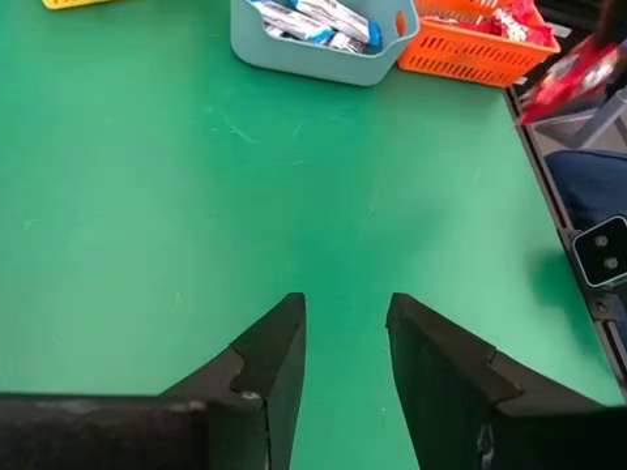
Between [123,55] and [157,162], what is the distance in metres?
0.106

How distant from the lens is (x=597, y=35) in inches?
9.74

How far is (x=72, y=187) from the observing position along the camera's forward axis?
248mm

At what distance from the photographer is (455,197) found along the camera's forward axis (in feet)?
1.117

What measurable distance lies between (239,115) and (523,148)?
0.264m

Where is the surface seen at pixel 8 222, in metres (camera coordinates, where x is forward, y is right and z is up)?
(0.226, -0.169, 0.007)

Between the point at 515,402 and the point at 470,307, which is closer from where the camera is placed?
the point at 515,402

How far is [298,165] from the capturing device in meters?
0.309

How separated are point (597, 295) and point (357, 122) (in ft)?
0.741

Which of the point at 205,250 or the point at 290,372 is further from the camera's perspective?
the point at 205,250

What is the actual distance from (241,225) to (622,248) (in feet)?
0.866

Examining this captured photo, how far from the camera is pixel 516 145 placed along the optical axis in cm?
40.1

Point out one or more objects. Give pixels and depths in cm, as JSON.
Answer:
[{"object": "blue tray", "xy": [265, 48], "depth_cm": 33.1}]

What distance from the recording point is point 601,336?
311mm

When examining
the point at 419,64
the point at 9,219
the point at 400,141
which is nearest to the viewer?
the point at 9,219

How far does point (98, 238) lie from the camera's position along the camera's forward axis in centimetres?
23.7

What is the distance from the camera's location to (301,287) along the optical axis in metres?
0.260

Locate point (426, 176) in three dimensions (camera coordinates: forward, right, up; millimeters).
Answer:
(343, 90, 46)
